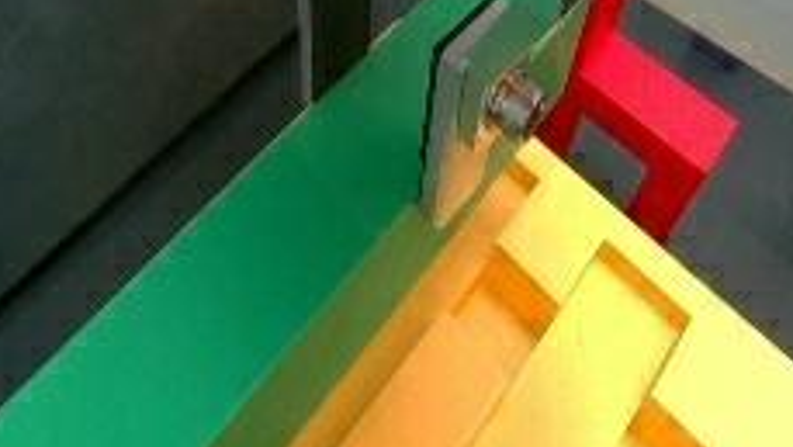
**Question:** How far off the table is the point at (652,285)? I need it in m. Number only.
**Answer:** 0.05

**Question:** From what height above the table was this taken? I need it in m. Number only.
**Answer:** 0.25

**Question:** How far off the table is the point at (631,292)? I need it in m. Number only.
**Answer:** 0.04

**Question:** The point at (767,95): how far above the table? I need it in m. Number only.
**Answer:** 0.00

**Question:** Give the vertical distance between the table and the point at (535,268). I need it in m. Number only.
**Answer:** 0.05

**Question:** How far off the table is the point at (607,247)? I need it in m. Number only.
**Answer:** 0.05

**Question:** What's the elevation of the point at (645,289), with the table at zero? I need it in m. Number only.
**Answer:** 0.05

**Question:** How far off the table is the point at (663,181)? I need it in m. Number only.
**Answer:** 0.05

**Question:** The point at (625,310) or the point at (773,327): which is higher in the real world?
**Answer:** point at (625,310)

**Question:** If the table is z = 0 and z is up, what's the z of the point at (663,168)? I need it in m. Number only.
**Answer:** 0.06

